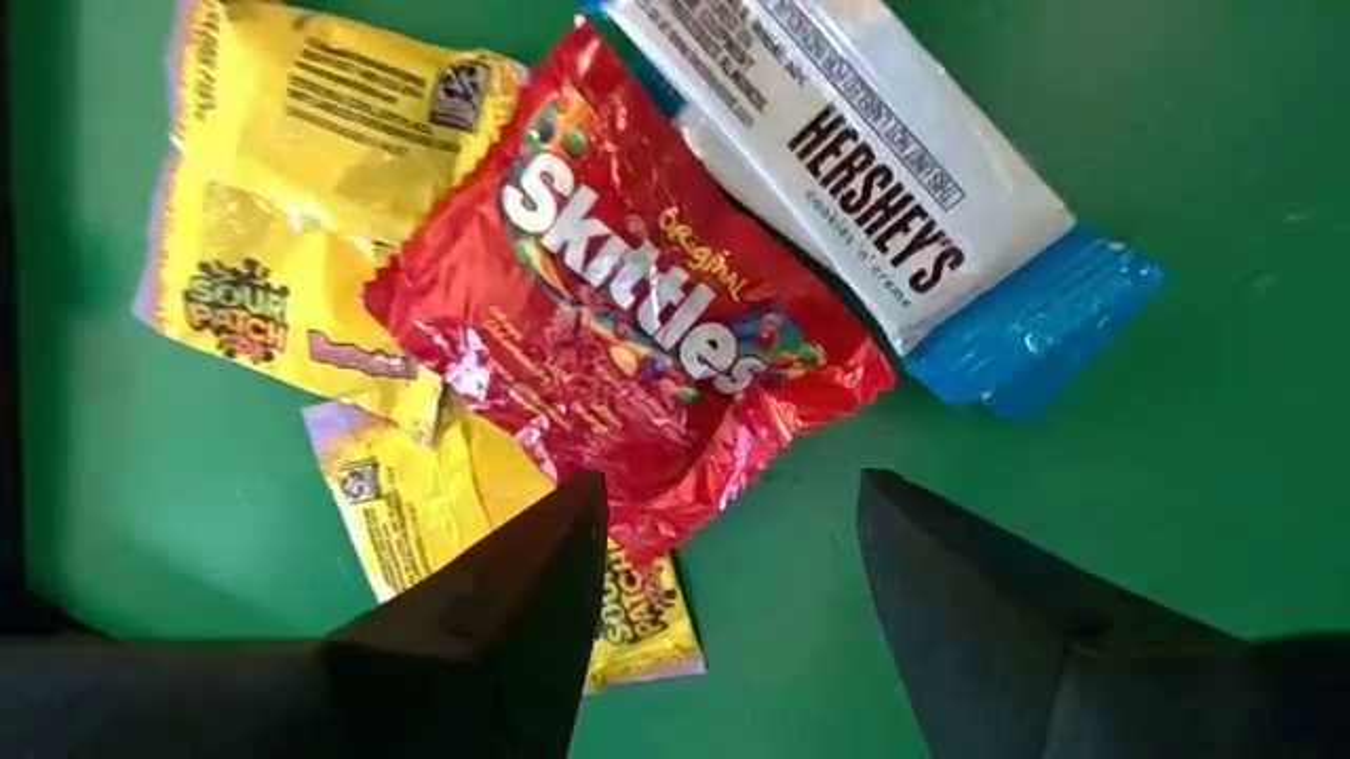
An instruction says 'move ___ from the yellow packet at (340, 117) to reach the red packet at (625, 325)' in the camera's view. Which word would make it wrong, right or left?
Left
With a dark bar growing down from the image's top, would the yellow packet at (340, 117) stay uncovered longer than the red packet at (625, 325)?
No
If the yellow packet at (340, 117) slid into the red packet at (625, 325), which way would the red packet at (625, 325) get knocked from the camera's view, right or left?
Right
